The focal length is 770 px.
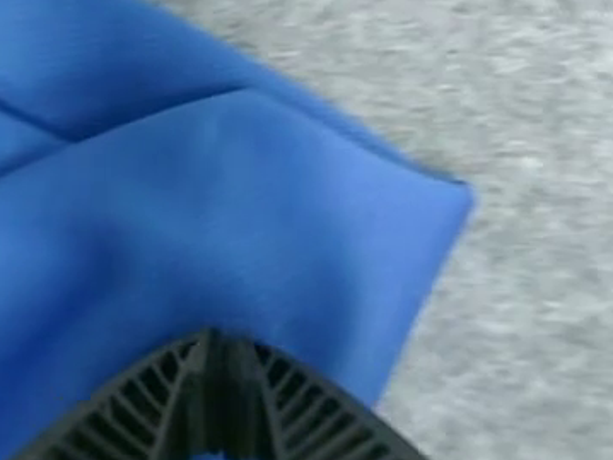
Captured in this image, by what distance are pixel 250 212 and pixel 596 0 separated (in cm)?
10.5

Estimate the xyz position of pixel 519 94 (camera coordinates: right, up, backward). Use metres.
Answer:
(0.050, 0.032, -0.180)

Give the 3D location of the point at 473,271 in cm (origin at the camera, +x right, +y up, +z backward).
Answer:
(3.6, -0.9, -16.7)

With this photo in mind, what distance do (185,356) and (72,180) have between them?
4.8 cm

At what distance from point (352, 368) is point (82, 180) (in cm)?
6.3

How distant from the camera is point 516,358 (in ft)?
0.522

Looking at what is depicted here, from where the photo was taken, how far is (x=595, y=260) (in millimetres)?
165

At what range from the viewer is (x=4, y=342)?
5.71 inches

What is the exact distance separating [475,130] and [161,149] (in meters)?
0.074

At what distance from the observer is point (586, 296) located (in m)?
0.162

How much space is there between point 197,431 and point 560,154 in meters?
0.104

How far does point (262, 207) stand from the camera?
0.145m

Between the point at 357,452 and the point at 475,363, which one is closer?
the point at 357,452

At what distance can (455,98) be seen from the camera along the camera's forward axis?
182 mm

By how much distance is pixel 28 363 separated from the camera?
0.470 ft

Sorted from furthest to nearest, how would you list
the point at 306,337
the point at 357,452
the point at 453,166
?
the point at 453,166 > the point at 306,337 > the point at 357,452

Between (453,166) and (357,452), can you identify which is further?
(453,166)

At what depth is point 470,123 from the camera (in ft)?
0.587

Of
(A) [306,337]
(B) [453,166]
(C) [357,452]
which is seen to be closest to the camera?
(C) [357,452]

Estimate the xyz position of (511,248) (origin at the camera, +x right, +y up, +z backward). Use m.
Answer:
(0.044, -0.004, -0.168)

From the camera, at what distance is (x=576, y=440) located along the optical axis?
15.3 cm

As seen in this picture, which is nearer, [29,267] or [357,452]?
[357,452]

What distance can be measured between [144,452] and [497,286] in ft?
0.298
